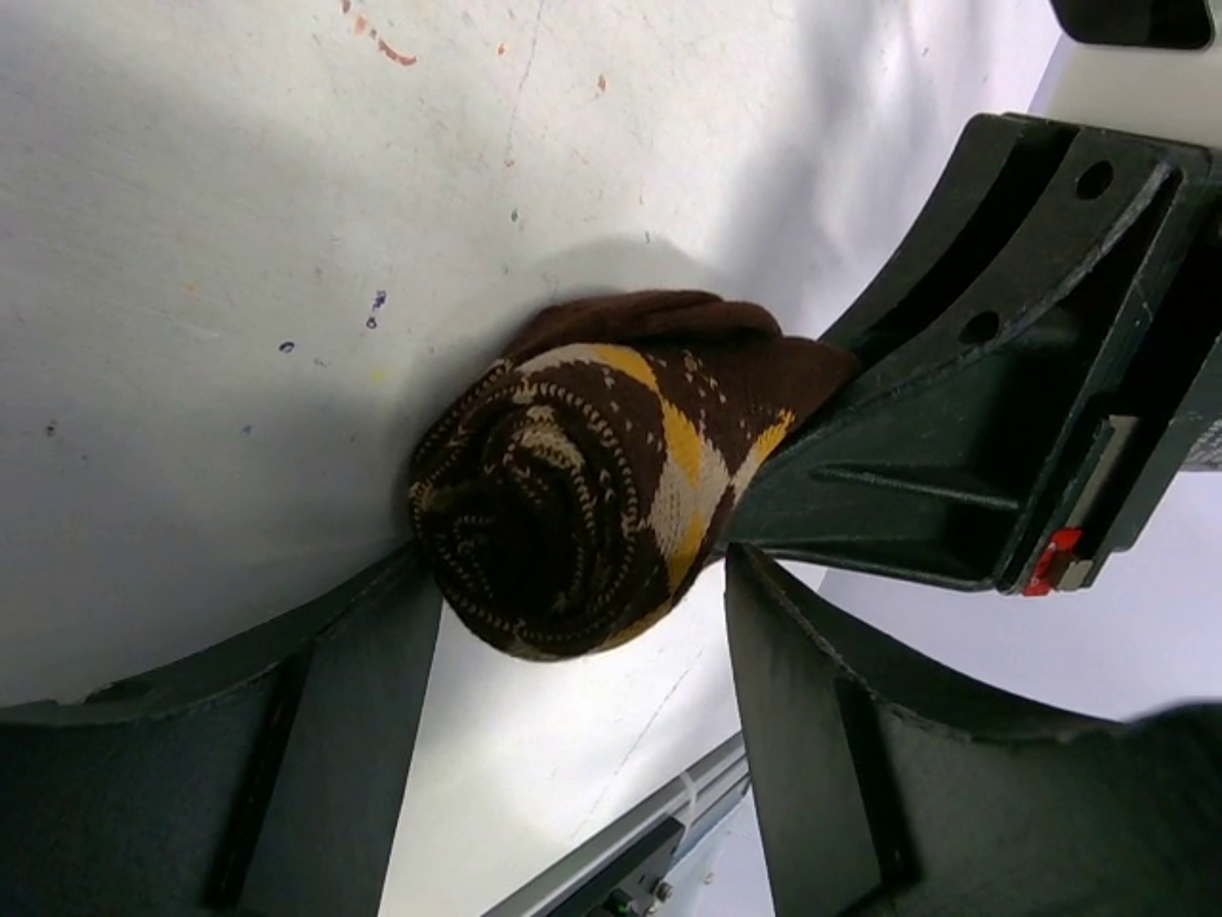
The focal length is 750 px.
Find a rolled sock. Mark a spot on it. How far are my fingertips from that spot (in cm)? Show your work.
Where the fingertips would meet: at (578, 552), depth: about 14.9 cm
Rolled sock: at (573, 497), depth: about 10.9 cm
Ahead = object depth - fingertip depth = 10.9 - 14.9 = -4.0 cm
Right of the fingertips: about 0.1 cm
Down from the fingertips: about -1.3 cm
Distance = sqrt(ahead^2 + right^2 + down^2) = sqrt((-4.0)^2 + 0.1^2 + (-1.3)^2) = 4.2 cm
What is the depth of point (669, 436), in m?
0.11
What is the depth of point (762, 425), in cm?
13.8
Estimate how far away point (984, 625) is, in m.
0.52
